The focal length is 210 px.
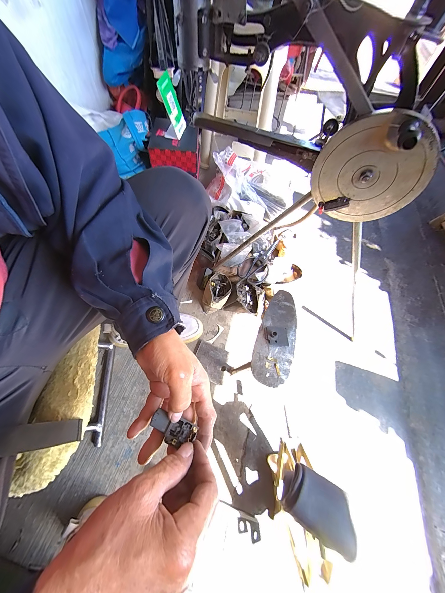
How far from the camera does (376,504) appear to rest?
496mm

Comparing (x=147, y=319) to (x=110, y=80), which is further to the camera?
(x=110, y=80)

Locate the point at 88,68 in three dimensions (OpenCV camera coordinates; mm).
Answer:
(-448, -761, 680)

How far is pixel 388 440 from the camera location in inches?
21.50

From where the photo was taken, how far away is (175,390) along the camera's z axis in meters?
0.217

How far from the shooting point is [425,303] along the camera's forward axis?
72.4cm

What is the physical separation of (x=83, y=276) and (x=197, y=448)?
221 mm

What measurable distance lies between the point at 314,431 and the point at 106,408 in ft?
1.726

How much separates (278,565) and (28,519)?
0.516 metres

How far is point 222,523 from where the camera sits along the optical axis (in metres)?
0.454

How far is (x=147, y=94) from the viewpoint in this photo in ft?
2.406

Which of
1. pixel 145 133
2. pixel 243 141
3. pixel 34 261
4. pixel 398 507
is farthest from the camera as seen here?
pixel 145 133

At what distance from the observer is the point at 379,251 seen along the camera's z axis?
32.28 inches

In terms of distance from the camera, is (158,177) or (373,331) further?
(373,331)

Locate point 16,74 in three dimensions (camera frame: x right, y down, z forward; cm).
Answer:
(-15.4, -16.6, 15.1)

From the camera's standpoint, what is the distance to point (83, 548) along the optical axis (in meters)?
0.143

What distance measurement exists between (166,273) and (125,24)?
0.919 meters

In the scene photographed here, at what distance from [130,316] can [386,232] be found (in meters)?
1.025

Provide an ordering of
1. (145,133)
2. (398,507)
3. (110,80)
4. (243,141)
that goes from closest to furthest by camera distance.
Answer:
(243,141), (398,507), (145,133), (110,80)

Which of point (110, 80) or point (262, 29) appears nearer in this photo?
point (262, 29)

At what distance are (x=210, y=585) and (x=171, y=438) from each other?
433mm

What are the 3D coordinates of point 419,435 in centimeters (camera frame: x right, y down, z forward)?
(49.3, 35.1, 55.7)

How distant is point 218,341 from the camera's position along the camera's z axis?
2.077 feet
